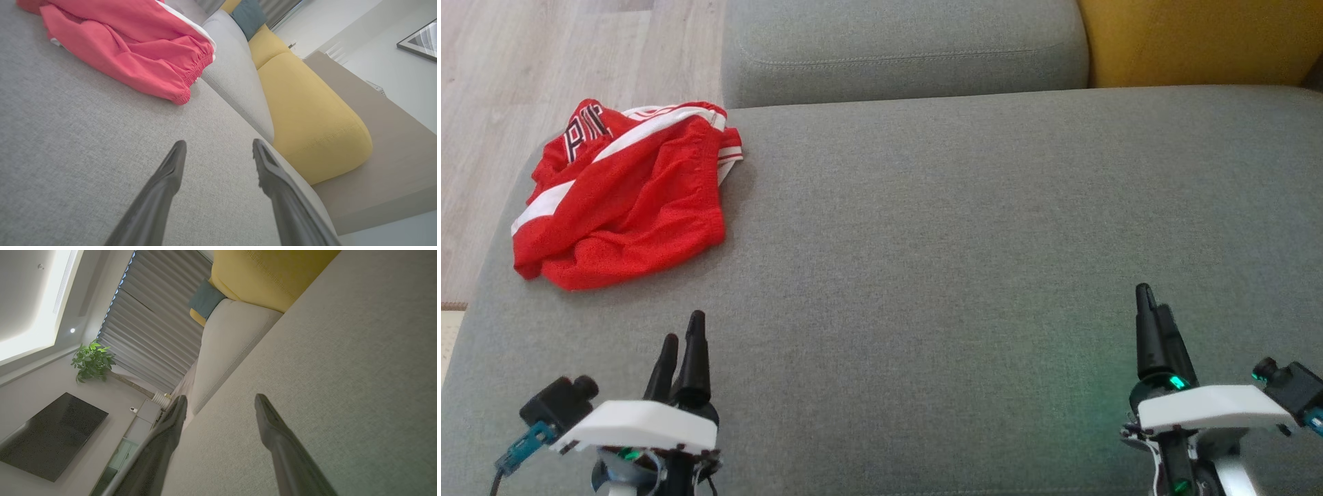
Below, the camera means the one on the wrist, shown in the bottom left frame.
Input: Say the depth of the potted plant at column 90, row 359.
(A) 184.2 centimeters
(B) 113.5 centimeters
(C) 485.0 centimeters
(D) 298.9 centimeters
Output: D
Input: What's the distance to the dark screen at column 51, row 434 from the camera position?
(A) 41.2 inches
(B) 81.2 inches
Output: B
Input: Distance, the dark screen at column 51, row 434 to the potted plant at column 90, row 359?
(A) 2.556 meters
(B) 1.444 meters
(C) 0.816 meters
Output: B
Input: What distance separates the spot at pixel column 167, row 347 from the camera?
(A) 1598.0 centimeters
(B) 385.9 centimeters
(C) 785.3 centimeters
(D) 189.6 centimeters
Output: B
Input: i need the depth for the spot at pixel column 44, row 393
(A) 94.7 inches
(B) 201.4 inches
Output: A
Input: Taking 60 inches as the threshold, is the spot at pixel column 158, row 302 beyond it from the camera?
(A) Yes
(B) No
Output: A
